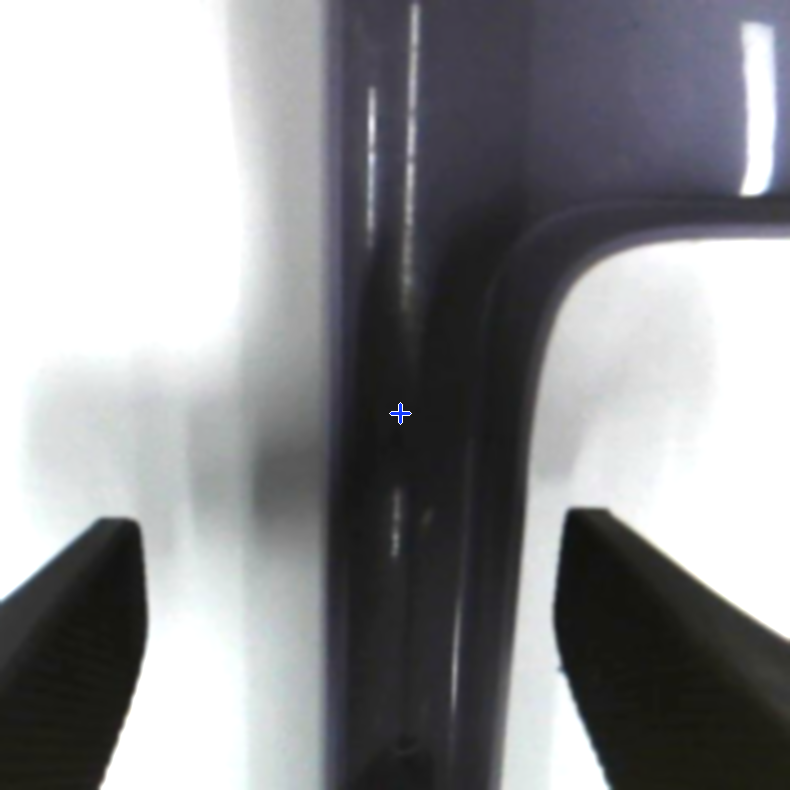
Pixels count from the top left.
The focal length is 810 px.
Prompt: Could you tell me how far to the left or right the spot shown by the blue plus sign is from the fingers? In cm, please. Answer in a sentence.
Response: I'd say 0.9 centimeters right.

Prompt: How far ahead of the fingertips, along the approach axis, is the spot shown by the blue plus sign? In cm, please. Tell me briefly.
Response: Close to 2.0 centimeters.

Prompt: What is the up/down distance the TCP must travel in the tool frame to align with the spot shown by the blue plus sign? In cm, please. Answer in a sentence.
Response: I'd say 1.6 centimeters up.

